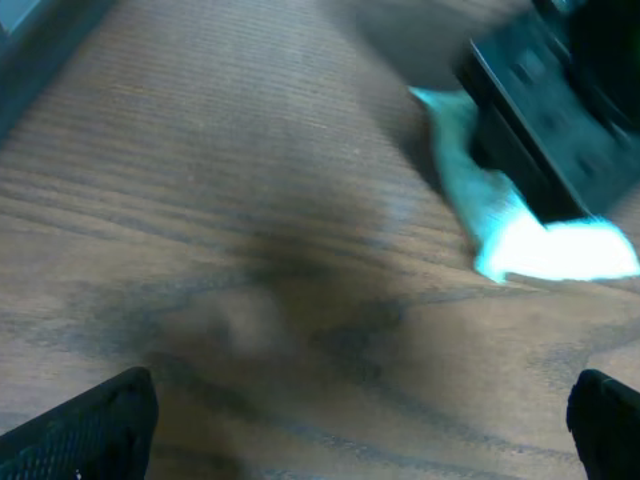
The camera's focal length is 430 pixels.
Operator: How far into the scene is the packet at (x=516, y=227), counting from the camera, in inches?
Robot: 9 inches.
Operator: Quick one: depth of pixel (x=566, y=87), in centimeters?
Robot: 12 centimeters.
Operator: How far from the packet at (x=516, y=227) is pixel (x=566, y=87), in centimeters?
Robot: 11 centimeters.
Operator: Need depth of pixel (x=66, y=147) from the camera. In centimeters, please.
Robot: 21 centimeters.
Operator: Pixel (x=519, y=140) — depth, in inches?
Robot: 5 inches.
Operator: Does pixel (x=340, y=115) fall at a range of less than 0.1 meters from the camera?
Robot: No.
